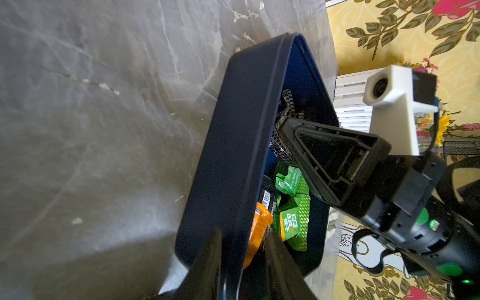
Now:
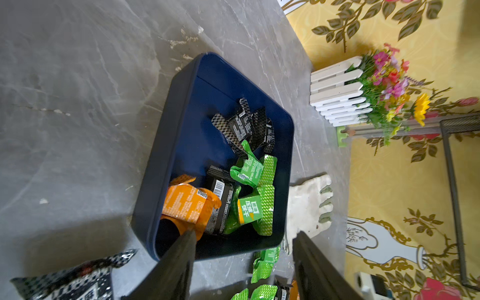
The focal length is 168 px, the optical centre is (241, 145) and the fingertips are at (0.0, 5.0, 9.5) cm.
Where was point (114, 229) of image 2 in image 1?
[160, 253]
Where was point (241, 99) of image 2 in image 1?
[285, 90]
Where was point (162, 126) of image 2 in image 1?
[218, 120]
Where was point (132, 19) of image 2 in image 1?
out of view
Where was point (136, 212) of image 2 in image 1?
[182, 231]
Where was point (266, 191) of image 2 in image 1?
[302, 202]
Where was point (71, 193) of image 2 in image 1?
[113, 208]
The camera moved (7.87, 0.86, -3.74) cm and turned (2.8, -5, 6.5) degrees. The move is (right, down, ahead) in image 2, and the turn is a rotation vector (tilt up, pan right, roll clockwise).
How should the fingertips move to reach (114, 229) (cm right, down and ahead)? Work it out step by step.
Match in image 1: (160, 253)
Lens distortion: small
Corrected for the turn = (160, 253) rotated by (-2.8, 5, -6.5) degrees = (188, 269)
Disparity in x = 188 - 114 = 74 px
Pixels from centre = 188 - 241 = -53 px
Depth = (focal length * move right - pixels from centre * move ahead) / disparity = (168 * 7.87 - (-53) * (-3.74)) / 74 = (1322.16 - 198.22) / 74 = 1123.94 / 74 = 15.2 cm
Right of the camera: about -11.5 cm
Down from the camera: about 7.1 cm
From the fingertips = (right, down, depth) - fingertips = (-11.5, 7.1, 15.2) - (0.0, 5.0, 9.5) = (-11.5, 2.1, 5.7) cm
Is that point where the fingertips would close? no
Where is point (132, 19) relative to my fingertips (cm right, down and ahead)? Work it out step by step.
Match in image 1: out of view, so can't triangulate
Depth by eye: about 17.2 cm
Right of the camera: about -11.2 cm
Down from the camera: about -12.2 cm
From the fingertips = (right, down, depth) - fingertips = (-11.2, -12.2, 17.2) - (0.0, 5.0, 9.5) = (-11.2, -17.2, 7.7) cm
Is that point where the fingertips would close? no
